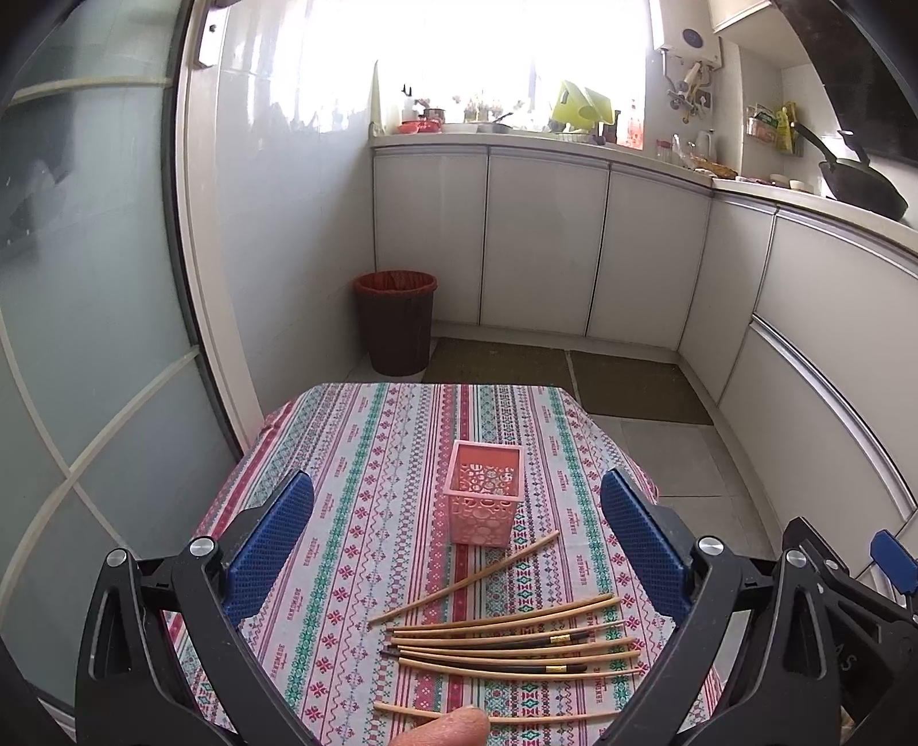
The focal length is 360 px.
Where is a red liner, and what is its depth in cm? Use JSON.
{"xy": [396, 281], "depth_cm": 117.2}
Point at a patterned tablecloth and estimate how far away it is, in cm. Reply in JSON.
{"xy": [367, 458], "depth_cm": 47.8}
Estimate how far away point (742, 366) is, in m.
0.76
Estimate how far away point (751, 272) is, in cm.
70.3
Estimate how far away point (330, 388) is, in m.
0.62
